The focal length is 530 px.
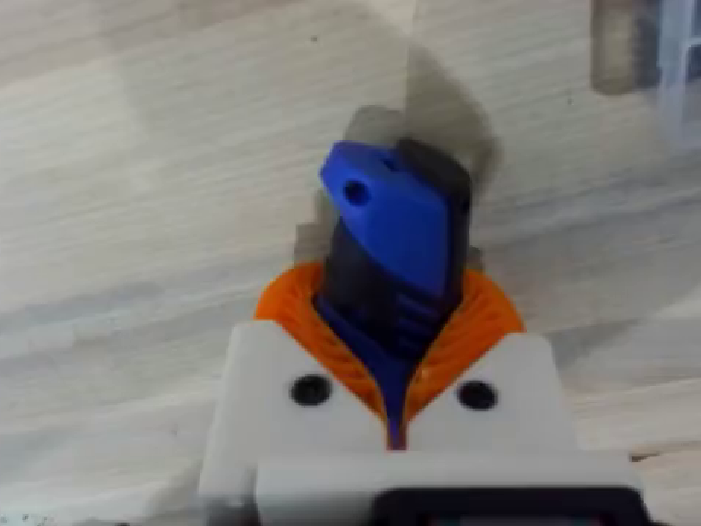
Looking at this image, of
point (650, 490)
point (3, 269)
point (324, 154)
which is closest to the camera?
point (324, 154)

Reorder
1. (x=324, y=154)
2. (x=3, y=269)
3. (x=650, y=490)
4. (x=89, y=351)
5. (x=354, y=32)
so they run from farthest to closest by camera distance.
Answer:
1. (x=650, y=490)
2. (x=89, y=351)
3. (x=3, y=269)
4. (x=324, y=154)
5. (x=354, y=32)

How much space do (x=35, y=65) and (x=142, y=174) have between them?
43mm

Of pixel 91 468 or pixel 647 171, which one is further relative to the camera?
pixel 91 468

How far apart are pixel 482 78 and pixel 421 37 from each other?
0.89 inches

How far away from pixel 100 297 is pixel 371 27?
144 mm

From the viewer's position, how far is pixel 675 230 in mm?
186

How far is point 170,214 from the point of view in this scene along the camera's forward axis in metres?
0.192

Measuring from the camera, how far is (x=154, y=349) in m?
0.227

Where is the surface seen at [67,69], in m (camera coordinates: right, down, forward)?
(-0.085, -0.058, 0.165)

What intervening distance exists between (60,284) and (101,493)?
133 millimetres

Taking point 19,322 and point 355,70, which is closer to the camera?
point 355,70

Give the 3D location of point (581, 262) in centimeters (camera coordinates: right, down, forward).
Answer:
(8.7, 0.0, 19.5)

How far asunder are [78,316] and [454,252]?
0.501 ft

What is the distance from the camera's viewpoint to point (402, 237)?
6.31 inches

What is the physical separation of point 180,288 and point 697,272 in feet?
0.647

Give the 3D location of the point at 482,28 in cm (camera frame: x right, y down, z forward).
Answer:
(3.8, -6.8, 15.2)

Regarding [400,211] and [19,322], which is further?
[19,322]

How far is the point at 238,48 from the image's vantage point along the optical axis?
159 mm

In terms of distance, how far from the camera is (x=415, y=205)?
0.157 m

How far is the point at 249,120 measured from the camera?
6.75 inches

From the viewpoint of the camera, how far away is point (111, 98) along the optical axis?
17.0cm

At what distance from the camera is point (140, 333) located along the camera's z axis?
0.732 ft
